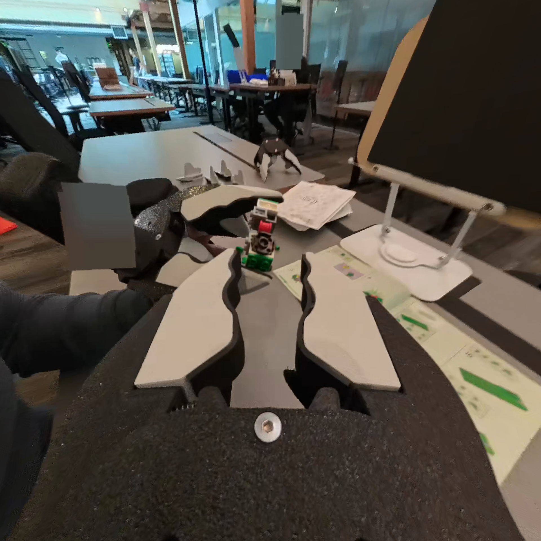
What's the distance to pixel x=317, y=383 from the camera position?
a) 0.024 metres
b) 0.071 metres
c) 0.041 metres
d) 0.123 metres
b
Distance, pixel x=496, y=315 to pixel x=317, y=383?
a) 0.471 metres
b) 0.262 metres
a
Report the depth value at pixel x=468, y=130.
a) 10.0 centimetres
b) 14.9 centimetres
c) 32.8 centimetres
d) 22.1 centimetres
c
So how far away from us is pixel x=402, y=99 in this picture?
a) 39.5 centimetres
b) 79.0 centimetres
a
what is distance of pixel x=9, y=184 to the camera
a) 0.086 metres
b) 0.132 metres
b
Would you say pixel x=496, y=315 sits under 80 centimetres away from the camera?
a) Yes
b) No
a
